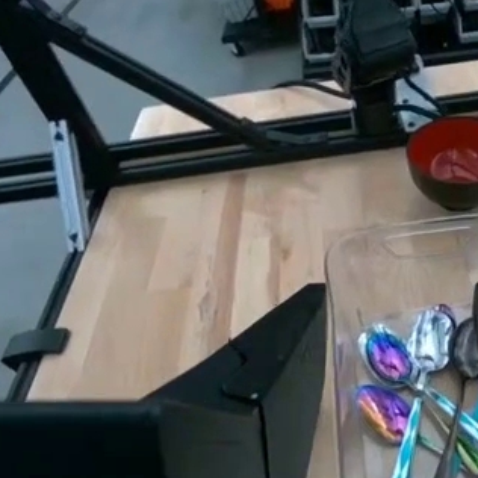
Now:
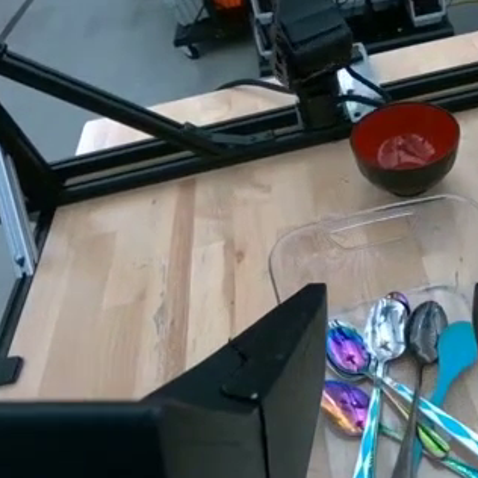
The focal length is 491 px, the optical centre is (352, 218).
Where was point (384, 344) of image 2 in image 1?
[428, 354]
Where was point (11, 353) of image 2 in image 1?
[58, 324]
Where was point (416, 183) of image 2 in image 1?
[468, 199]
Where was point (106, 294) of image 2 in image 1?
[153, 277]
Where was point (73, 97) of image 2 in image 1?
[142, 83]
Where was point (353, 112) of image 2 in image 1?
[407, 122]
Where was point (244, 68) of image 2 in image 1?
[288, 69]
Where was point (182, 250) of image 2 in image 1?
[229, 241]
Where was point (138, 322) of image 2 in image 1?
[183, 308]
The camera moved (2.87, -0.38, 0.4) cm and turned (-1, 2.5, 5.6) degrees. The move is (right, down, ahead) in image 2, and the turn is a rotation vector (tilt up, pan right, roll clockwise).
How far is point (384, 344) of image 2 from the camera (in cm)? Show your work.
In image 1: (428, 354)
Lens distortion: small
Corrected for the turn = (428, 354) rotated by (1, -2.5, -5.6) degrees = (418, 337)
Shift in x = 418 - 384 = 34 px
Pixels from centre = 418 - 352 = 66 px
Depth = (focal length · move right - pixels from centre · move ahead) / shift = (491 · 2.87 - 66 · 0.4) / 34 = (1409.17 - 26.4) / 34 = 1382.77 / 34 = 40.7 cm
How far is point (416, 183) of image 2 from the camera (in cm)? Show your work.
In image 1: (468, 199)
Lens distortion: small
Corrected for the turn = (468, 199) rotated by (1, -2.5, -5.6) degrees = (443, 181)
Shift in x = 443 - 416 = 27 px
Pixels from centre = 443 - 352 = 91 px
Depth = (focal length · move right - pixels from centre · move ahead) / shift = (491 · 2.87 - 91 · 0.4) / 27 = (1409.17 - 36.4) / 27 = 1372.77 / 27 = 50.8 cm
